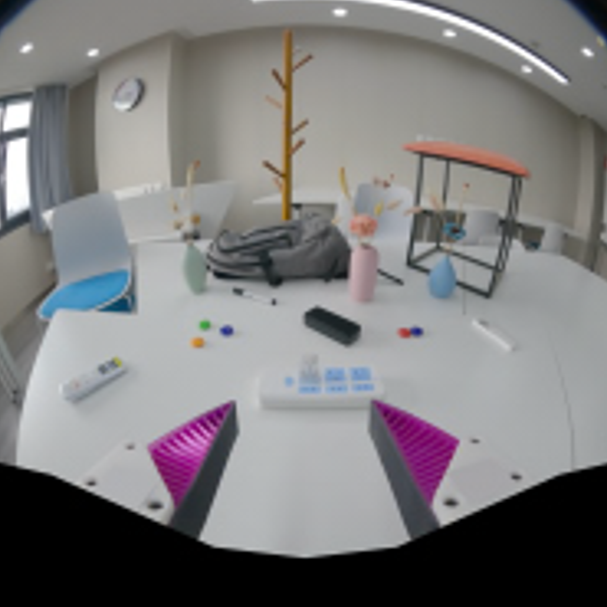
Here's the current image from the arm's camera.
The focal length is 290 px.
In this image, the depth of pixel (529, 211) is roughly 2738 mm.
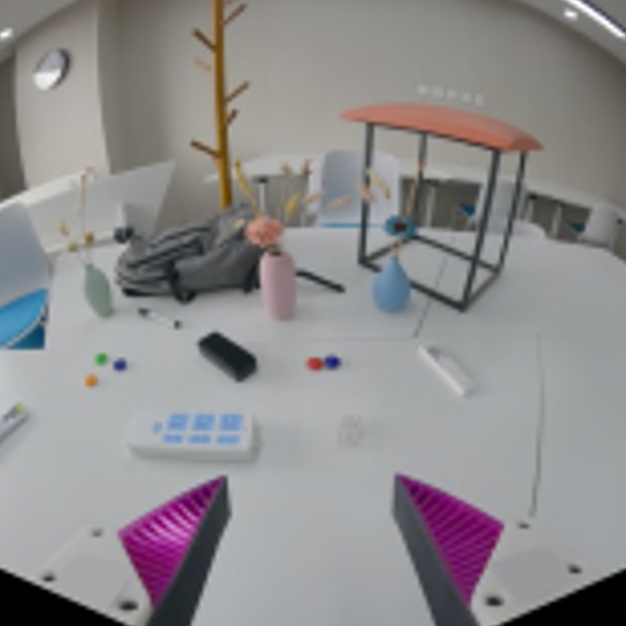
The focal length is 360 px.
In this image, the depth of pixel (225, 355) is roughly 670 mm.
